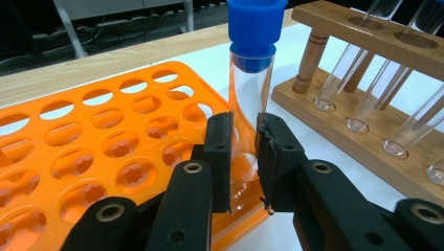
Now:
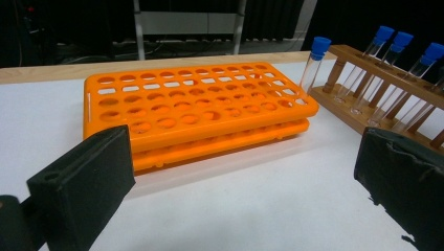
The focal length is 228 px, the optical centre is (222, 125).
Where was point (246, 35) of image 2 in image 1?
[200, 1]
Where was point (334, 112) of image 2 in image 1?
[319, 130]
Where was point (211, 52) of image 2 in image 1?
[163, 28]
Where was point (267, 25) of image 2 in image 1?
out of view
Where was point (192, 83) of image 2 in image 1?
out of view
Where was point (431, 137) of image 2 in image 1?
out of view
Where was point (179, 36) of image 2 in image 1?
[122, 14]
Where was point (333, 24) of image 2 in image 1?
out of view
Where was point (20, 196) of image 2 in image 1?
out of view
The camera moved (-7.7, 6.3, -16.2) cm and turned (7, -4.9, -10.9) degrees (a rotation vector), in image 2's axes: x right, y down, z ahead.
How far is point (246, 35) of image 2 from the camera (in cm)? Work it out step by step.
Match in image 1: (200, 1)
Lens distortion: small
Corrected for the turn = (200, 1) rotated by (-7, 4.9, 10.9) degrees = (240, 35)
Disparity in x = 240 - 246 = -6 px, too small to triangulate
Depth: about 238.4 cm
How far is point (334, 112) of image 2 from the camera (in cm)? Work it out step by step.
Match in image 1: (319, 130)
Lens distortion: small
Corrected for the turn = (319, 130) rotated by (-7, 4.9, 10.9) degrees = (339, 180)
Disparity in y = 180 - 112 = 68 px
Pixels from centre = 180 - 125 = 55 px
Depth = (focal length * move down - pixels from centre * move ahead) / disparity = (228 * 6.3 - 55 * (-16.2)) / 68 = (1436.4 - (-891)) / 68 = 2327.4 / 68 = 34.2 cm
